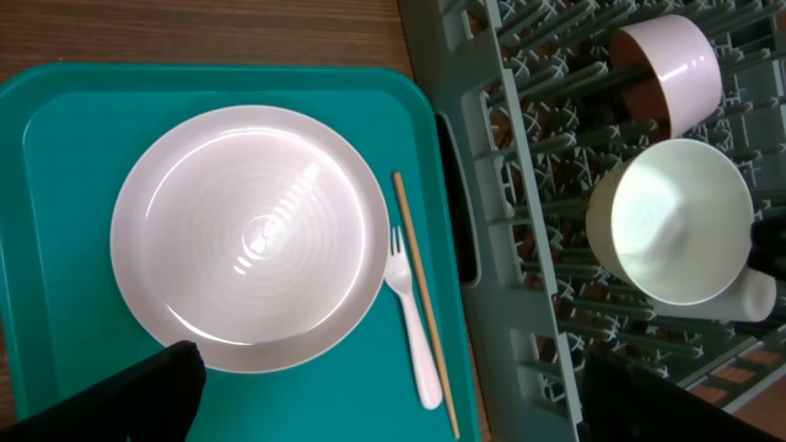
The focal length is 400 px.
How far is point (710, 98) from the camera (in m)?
0.332
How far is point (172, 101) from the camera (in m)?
0.280
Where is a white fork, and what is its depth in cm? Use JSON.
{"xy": [397, 268], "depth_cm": 33.0}
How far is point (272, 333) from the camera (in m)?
0.290
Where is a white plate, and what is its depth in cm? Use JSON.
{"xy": [252, 228], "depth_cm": 29.0}
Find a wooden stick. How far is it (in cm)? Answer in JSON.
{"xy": [397, 176], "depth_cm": 33.7}
